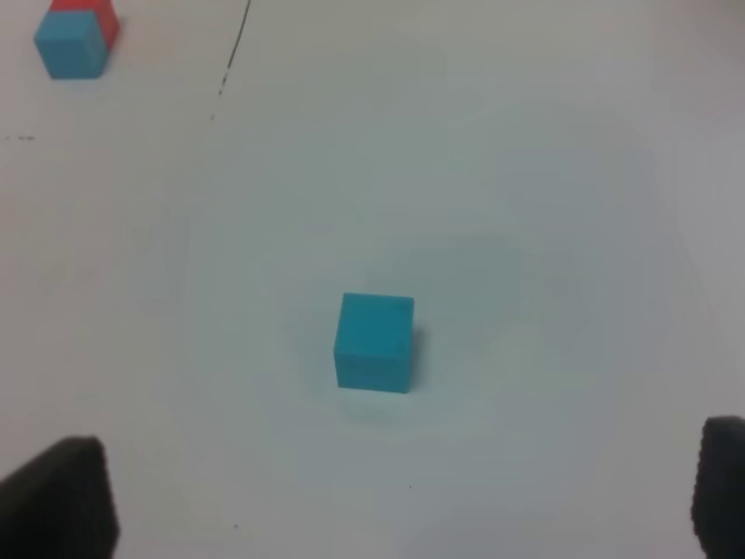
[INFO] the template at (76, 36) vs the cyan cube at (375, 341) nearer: The cyan cube
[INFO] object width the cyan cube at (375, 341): 4.3 cm
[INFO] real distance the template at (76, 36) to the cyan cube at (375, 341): 39.5 cm
